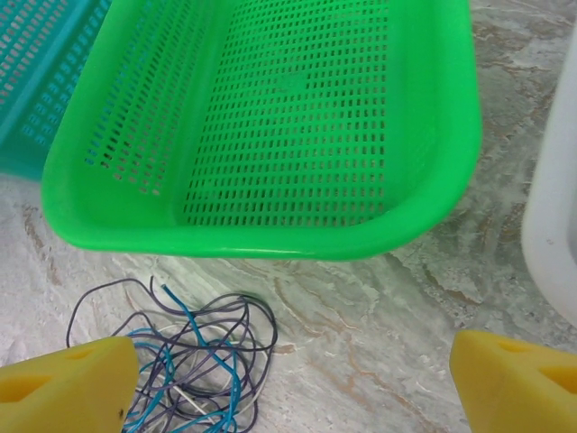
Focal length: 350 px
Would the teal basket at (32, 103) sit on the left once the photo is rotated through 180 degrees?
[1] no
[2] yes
1
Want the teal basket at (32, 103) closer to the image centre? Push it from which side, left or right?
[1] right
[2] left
2
